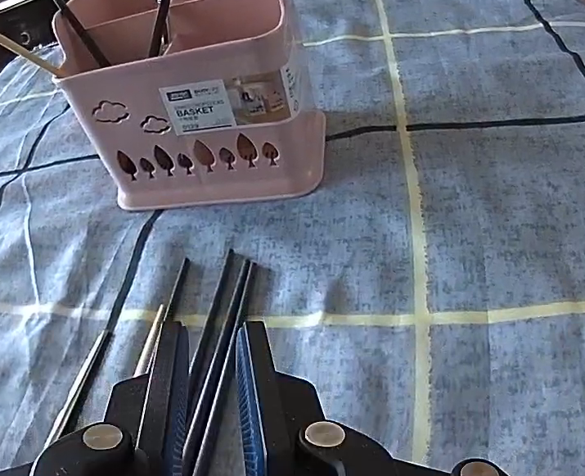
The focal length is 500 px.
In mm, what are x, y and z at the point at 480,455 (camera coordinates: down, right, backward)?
(90, 81, -187)

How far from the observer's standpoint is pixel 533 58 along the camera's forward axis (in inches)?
14.69

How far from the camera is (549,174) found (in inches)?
11.11

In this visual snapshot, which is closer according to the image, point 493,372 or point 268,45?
point 493,372

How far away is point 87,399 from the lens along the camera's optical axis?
0.240 metres

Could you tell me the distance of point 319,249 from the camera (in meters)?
0.283

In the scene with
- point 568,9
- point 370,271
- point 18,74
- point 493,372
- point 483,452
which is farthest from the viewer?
point 18,74

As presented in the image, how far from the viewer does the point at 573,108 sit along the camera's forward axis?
320 mm

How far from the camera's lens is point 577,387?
194 mm

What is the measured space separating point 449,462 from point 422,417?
0.95 inches

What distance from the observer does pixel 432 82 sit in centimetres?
37.3

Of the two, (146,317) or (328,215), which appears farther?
(328,215)

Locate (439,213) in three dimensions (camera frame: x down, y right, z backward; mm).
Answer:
(-13, 85, -280)

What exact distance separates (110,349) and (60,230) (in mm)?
119

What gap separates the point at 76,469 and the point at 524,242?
24.6cm

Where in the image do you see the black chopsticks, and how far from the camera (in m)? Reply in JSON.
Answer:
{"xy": [213, 308], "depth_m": 0.267}

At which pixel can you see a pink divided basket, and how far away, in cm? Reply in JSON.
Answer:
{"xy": [211, 120], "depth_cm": 28.8}

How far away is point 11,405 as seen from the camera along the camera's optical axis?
0.794ft

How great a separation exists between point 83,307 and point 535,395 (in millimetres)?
253
